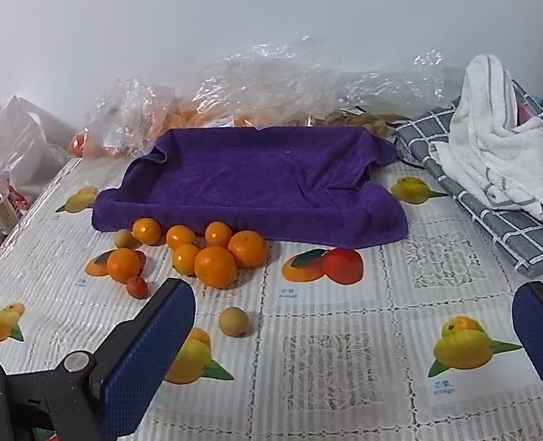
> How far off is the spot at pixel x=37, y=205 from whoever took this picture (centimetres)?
About 54.6 centimetres from the camera.
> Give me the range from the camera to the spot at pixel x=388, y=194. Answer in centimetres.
Its depth is about 40.4 centimetres.
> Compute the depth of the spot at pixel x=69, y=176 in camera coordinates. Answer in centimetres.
60.2 centimetres from the camera.
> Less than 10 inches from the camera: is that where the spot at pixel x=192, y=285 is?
Nope
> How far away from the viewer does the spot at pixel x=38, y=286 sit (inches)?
It's about 16.0 inches away.
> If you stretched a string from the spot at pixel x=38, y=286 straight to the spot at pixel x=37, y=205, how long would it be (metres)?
Around 0.201 metres.
